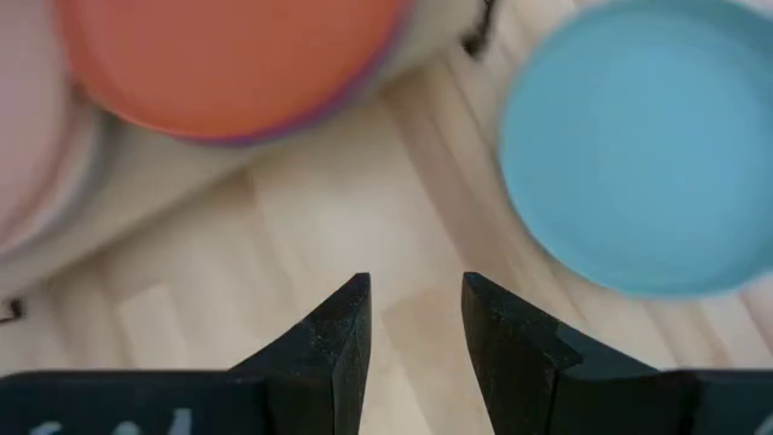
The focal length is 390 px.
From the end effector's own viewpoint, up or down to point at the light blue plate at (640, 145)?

up

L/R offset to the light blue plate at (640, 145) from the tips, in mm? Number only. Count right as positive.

158

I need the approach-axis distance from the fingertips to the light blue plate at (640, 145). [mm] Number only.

162

